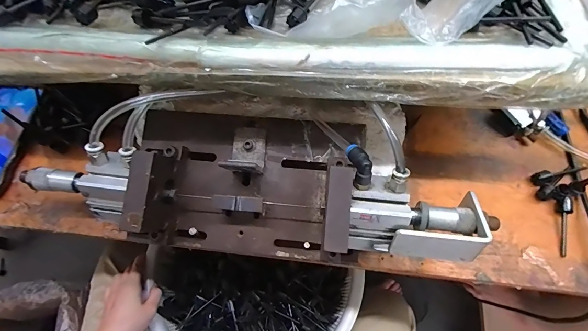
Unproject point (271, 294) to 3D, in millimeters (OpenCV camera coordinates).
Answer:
(-33, 184, 438)

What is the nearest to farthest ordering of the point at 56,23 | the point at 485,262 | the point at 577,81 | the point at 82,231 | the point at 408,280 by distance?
the point at 577,81 < the point at 56,23 < the point at 485,262 < the point at 82,231 < the point at 408,280

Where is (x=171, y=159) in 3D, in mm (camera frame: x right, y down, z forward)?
(-126, -6, 314)

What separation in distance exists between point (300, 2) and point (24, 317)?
0.777 metres

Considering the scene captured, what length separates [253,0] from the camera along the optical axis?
0.268 m

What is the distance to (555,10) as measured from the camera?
0.877 feet

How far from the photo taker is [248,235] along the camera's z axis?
1.061 ft

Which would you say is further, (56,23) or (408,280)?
(408,280)

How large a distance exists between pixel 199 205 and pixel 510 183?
14.07 inches

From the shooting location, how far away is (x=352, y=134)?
0.329 m

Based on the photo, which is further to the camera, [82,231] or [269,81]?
[82,231]

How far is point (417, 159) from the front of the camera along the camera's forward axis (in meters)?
0.375

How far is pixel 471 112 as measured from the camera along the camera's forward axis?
0.401 m

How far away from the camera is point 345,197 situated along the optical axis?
0.253 meters

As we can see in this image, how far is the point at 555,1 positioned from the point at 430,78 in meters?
0.143

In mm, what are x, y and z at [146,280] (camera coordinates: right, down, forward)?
(-239, 187, 496)

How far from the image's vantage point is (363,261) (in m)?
0.330

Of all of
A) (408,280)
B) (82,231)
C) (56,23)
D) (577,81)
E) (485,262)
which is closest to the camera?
(577,81)

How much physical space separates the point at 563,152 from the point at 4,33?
598 millimetres

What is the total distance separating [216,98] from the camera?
364 mm

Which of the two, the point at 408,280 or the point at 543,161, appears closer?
the point at 543,161

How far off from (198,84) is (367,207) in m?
0.184

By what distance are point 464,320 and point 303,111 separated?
890mm
